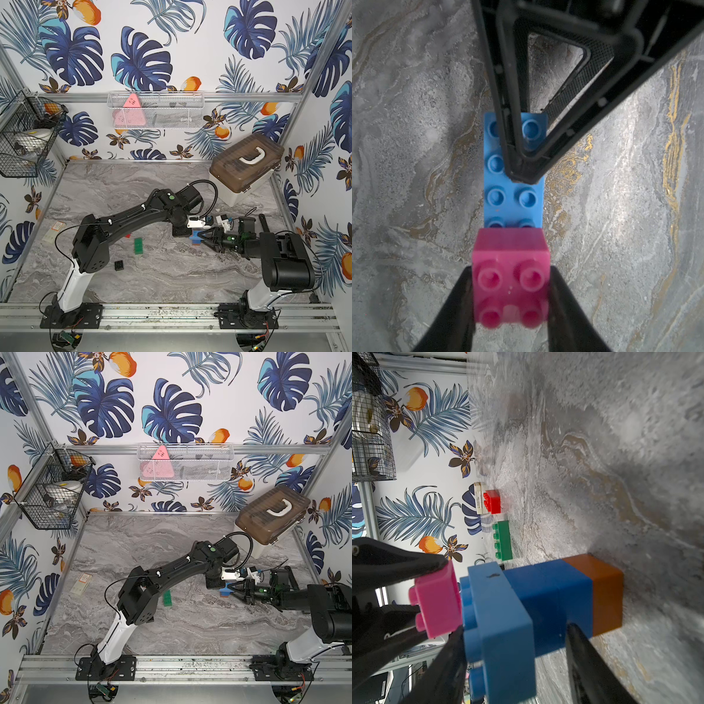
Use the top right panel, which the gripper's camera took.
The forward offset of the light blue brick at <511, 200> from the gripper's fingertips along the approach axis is 19 millimeters.
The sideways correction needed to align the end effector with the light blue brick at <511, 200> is 1 millimeter to the left.
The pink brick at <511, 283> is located 16 millimeters from the end effector's fingertips.
